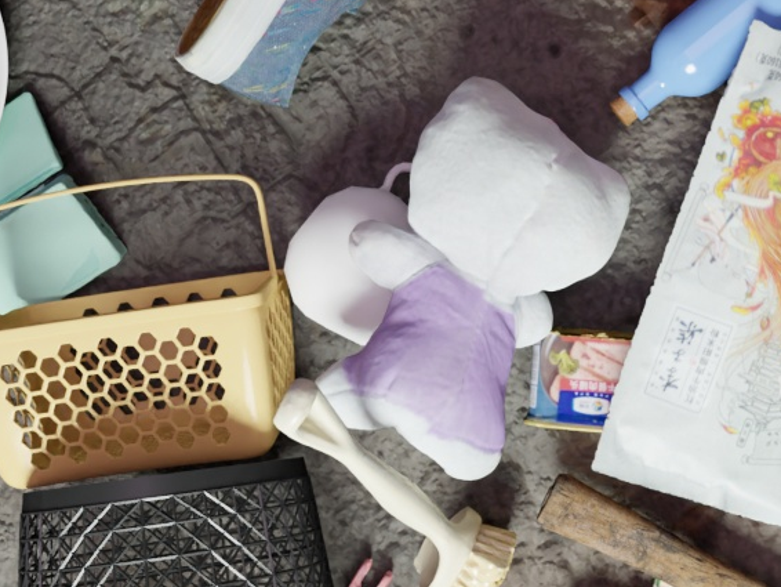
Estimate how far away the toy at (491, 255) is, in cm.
69.8
